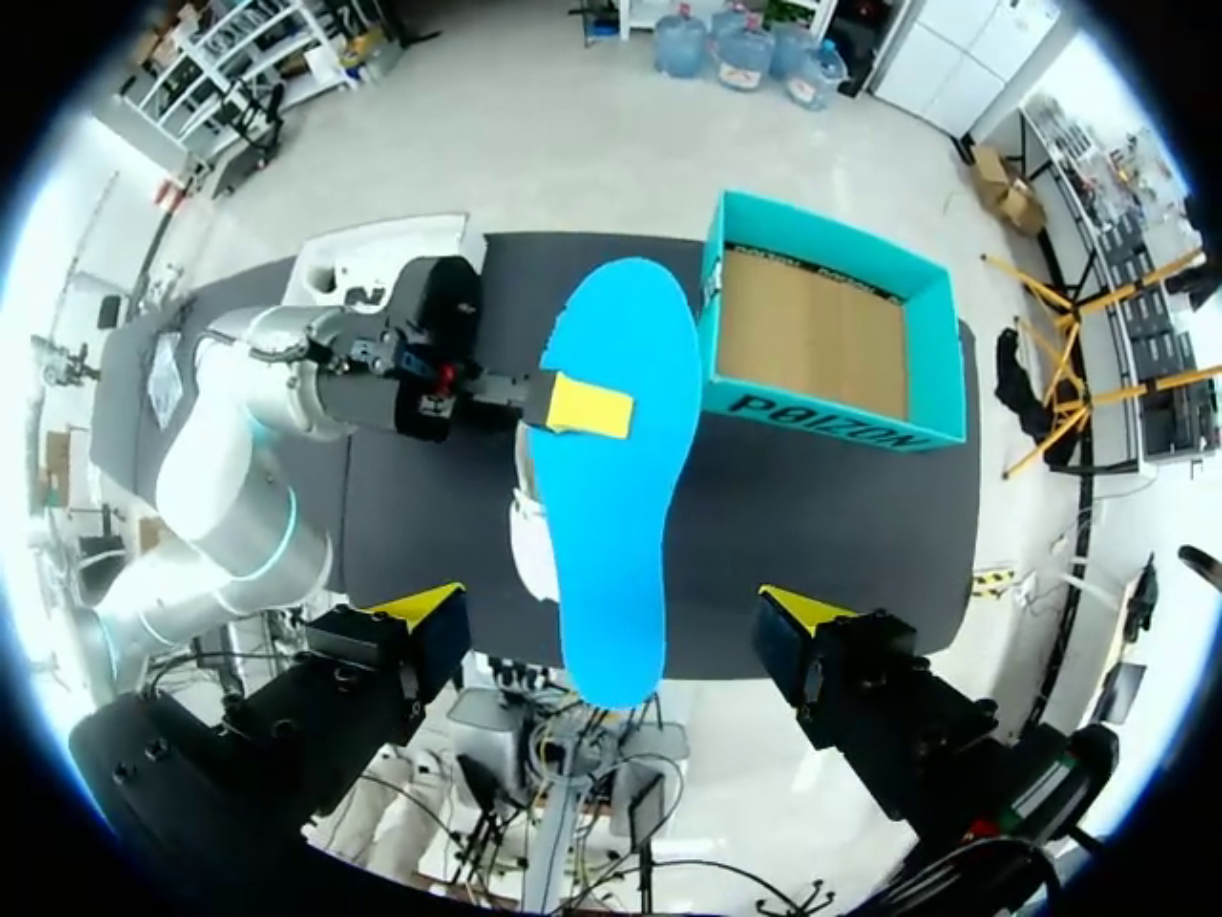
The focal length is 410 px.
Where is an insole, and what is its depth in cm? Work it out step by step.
Position in the image: (625, 329)
Endpoints: (536, 471), (672, 490)
Apparent size = sqrt((672 - 536)**2 + (490 - 471)**2) = 137 px
True size ~ 7.2 cm
Depth = focal length * true size / apparent size = 410 * 7.2 / 137 = 21.5 cm
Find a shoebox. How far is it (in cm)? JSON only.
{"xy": [829, 325], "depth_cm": 58.4}
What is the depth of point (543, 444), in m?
0.21
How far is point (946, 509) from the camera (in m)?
0.56
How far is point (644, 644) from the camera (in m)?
0.20
